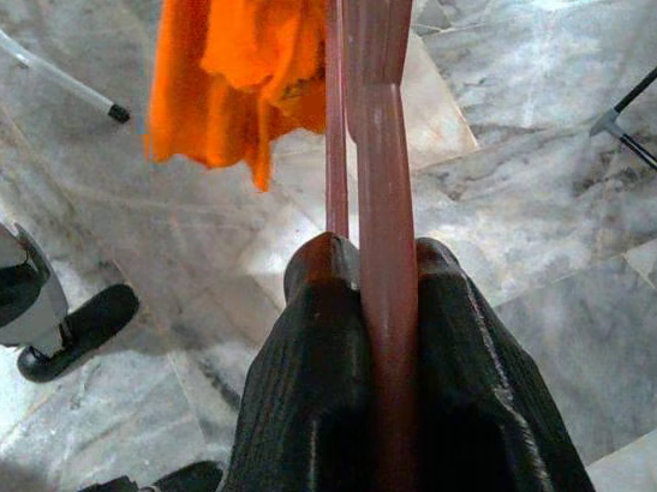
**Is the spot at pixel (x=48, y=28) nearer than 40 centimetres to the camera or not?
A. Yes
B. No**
B.

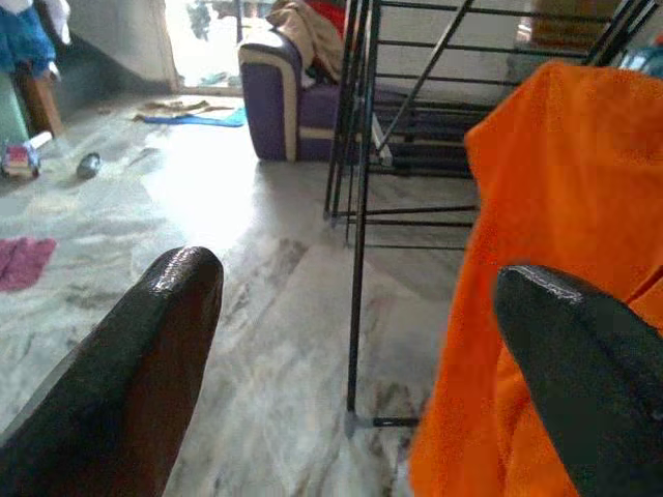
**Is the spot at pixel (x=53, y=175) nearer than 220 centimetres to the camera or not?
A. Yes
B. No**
A.

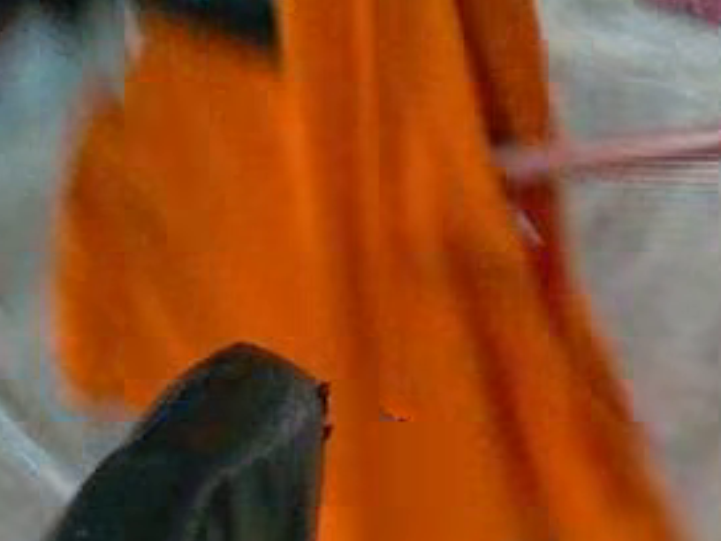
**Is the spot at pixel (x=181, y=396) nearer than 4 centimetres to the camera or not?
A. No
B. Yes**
A.

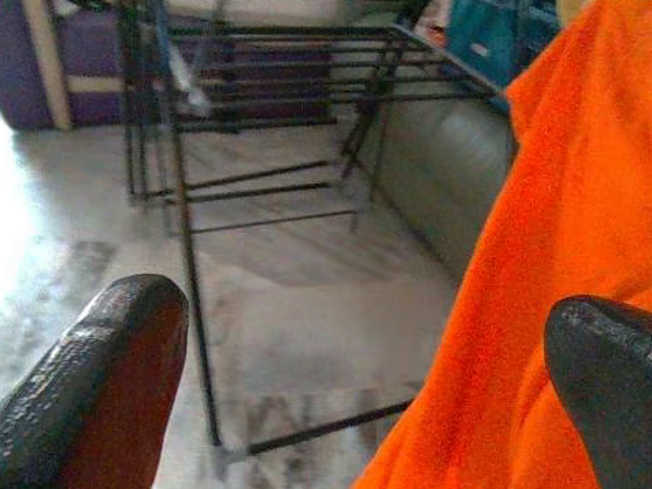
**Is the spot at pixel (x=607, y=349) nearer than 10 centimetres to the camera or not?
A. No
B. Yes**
B.

